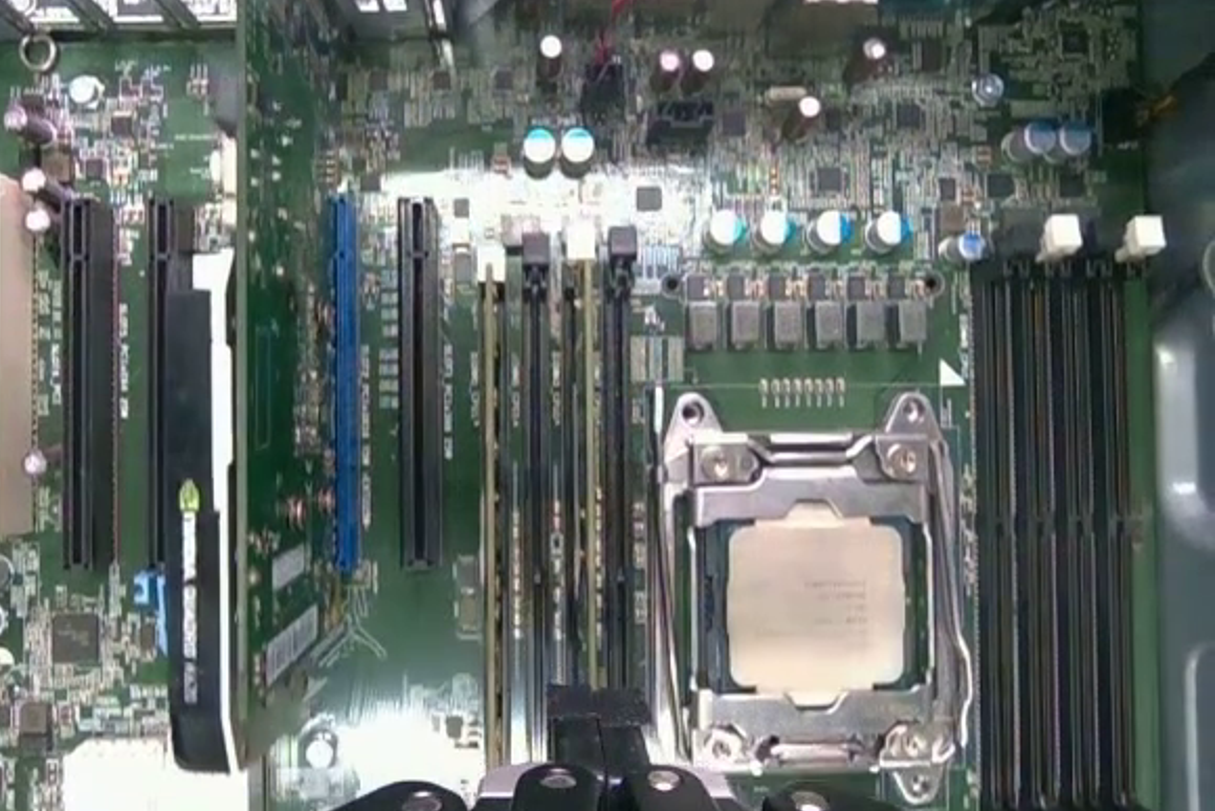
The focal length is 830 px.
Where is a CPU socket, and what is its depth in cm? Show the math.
Pixel: (822, 656)
Opposite edges: (810, 434), (810, 768)
Size in pixels = 768 − 434 = 334 px
Physical size ≈ 8.2 cm
Distance = focal length × physical size / size in pixels = 830 × 8.2 / 334 = 20.4 cm
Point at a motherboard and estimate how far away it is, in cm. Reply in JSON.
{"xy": [350, 395], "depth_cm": 20.4}
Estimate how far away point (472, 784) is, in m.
0.204
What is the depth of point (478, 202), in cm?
20.9
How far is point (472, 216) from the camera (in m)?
0.209
